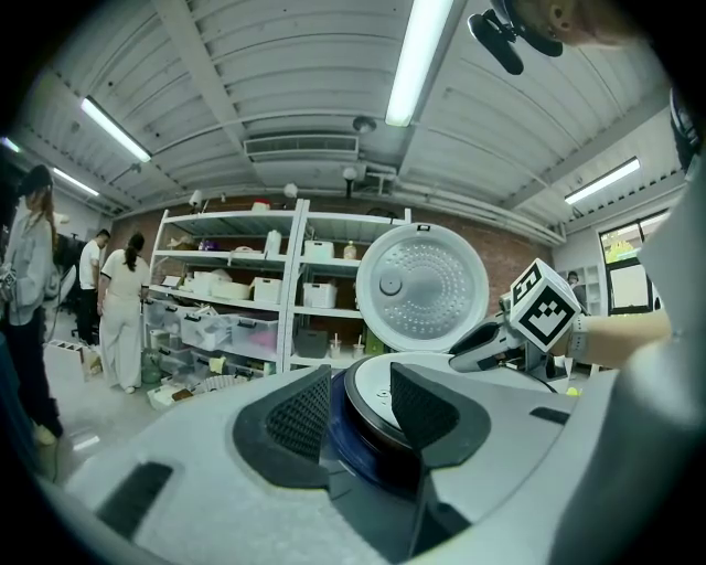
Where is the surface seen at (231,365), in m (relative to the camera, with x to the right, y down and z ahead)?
(-1.091, 0.706, 1.123)

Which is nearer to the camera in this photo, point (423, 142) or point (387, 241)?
point (387, 241)

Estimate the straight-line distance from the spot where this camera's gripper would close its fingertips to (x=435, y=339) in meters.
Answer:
0.235

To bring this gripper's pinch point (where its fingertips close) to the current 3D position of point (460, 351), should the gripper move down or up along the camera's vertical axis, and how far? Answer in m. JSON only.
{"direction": "down", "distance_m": 0.068}

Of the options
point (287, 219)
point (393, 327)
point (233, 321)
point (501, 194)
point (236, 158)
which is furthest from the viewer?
point (501, 194)

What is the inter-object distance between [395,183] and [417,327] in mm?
1994

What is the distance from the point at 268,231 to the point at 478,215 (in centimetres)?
289.5

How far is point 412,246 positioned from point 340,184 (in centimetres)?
200.9

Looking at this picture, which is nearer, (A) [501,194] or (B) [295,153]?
(B) [295,153]

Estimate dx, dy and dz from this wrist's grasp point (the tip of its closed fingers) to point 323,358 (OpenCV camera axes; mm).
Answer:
(-307, 572, 1187)

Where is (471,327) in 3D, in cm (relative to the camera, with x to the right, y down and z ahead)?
(21.3, 8.5, 28.0)

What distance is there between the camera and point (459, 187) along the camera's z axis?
2101 millimetres

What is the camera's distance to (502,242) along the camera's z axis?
2.300 m

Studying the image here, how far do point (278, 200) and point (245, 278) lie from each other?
1.140 meters

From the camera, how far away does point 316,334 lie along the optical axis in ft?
4.224

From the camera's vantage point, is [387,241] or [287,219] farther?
[287,219]

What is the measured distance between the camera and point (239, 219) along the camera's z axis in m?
1.433

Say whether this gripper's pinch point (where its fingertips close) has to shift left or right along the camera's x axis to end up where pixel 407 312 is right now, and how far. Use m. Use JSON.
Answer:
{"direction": "right", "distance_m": 0.084}

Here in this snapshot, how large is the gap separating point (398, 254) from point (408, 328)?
0.491 feet

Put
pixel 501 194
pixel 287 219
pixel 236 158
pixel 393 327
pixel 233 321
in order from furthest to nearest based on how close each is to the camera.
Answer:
pixel 501 194 → pixel 236 158 → pixel 287 219 → pixel 233 321 → pixel 393 327

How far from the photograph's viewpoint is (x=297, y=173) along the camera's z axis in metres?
1.724

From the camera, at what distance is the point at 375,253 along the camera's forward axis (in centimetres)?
33.3

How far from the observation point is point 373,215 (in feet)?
4.874

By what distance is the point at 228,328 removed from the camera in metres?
1.168

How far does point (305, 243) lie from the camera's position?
1384 mm

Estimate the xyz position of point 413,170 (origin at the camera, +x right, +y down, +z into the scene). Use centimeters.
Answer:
(71.7, -151.8, 195.5)

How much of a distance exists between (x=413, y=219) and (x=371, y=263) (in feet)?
7.167
